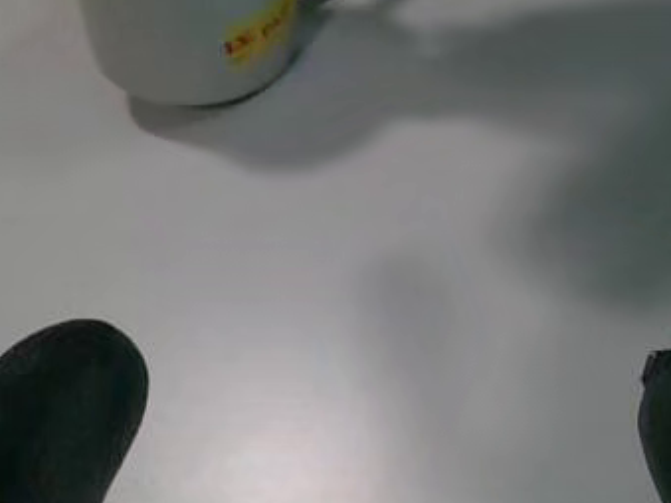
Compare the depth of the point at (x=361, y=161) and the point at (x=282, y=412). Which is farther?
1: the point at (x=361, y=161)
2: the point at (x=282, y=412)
1
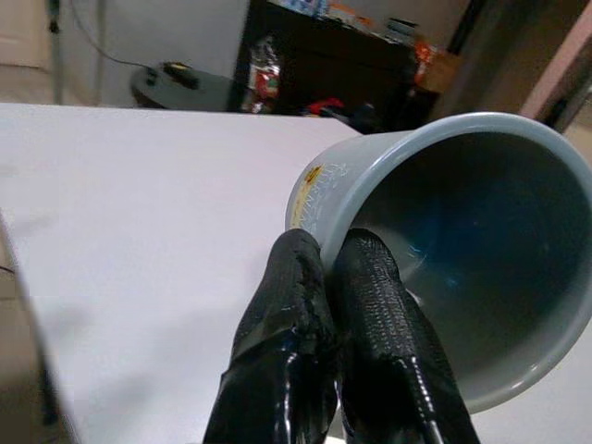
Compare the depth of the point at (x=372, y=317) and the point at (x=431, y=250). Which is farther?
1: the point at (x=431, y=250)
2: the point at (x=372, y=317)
1
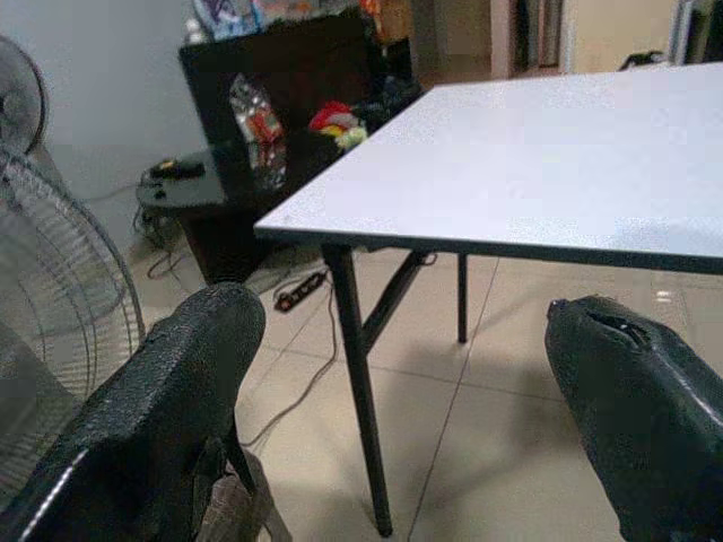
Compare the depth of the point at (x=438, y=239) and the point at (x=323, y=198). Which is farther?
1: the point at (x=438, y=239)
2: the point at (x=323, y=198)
2
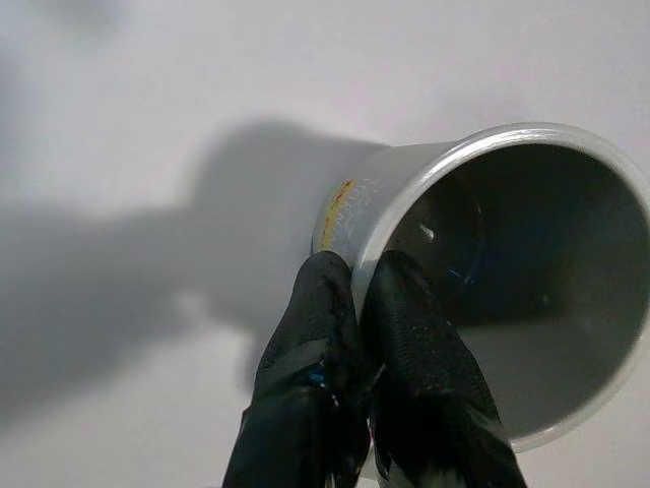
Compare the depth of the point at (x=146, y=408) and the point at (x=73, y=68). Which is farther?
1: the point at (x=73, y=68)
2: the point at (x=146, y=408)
2
